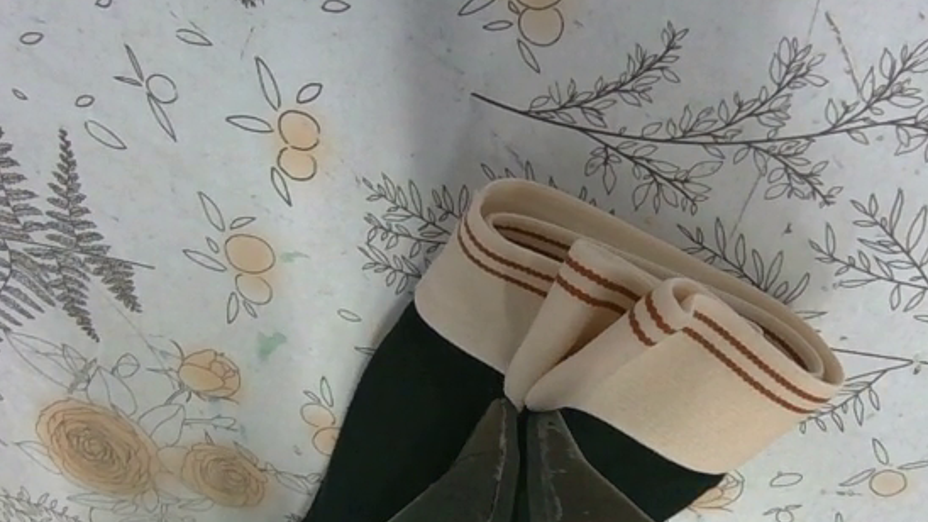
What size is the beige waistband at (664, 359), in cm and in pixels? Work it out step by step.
Actual size ≈ 8.2 cm
Edges: (442, 250), (795, 424)
Apparent size = √((795 − 442)² + (424 − 250)²) = 394 px
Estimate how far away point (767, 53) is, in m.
0.138
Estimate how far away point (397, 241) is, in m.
0.172
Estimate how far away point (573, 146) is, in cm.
15.3
